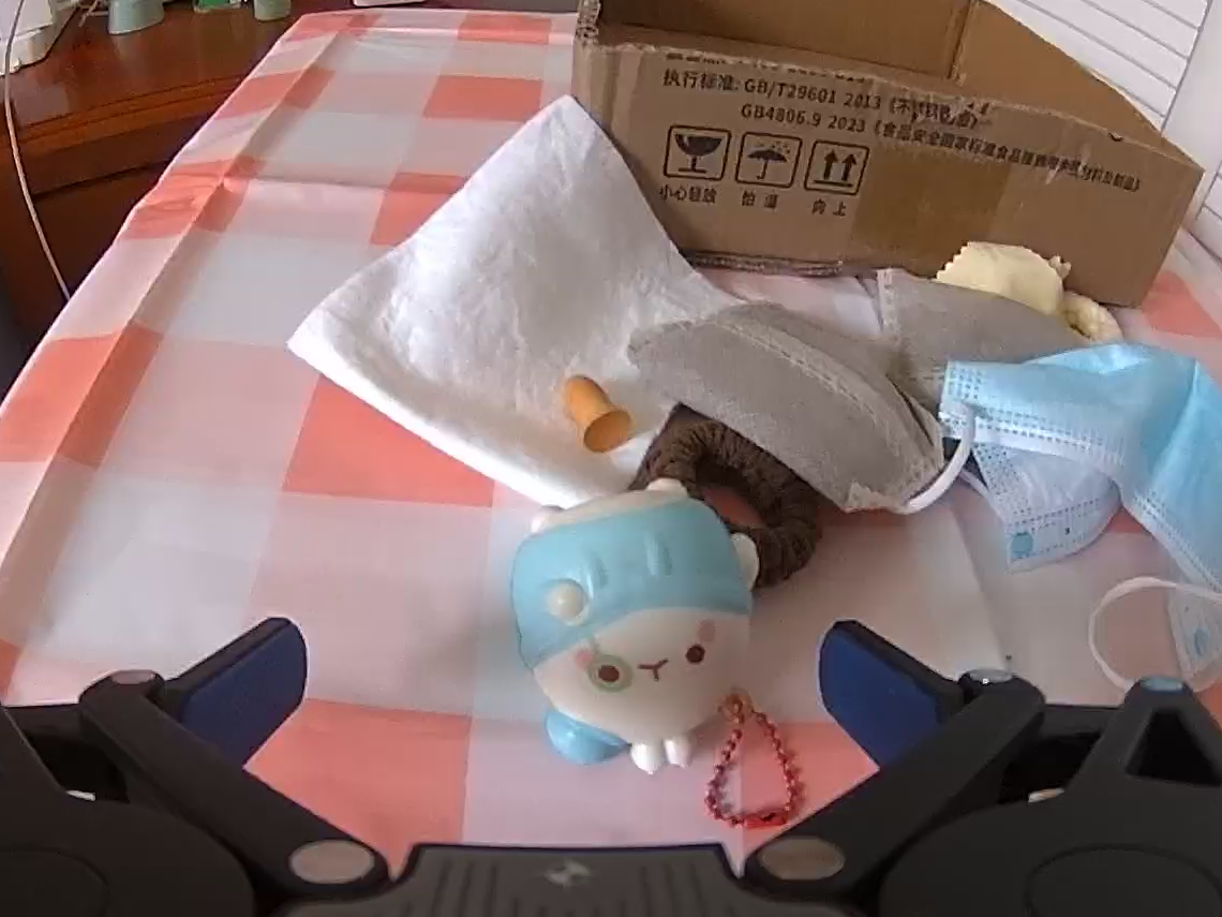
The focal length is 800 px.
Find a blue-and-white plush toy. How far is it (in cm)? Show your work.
Pixel: (626, 590)
Edges: (512, 604), (746, 638)
Size in pixels = √((746 - 512)² + (638 - 604)²) = 236 px
Actual size ≈ 4.3 cm
Distance = focal length × actual size / size in pixels = 800 × 4.3 / 236 = 14.6 cm
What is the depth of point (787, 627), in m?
0.177
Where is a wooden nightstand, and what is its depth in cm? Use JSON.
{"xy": [107, 106], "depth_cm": 48.2}
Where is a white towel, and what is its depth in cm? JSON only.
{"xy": [531, 280], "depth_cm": 22.6}
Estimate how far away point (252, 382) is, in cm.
21.9
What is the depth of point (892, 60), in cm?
43.6
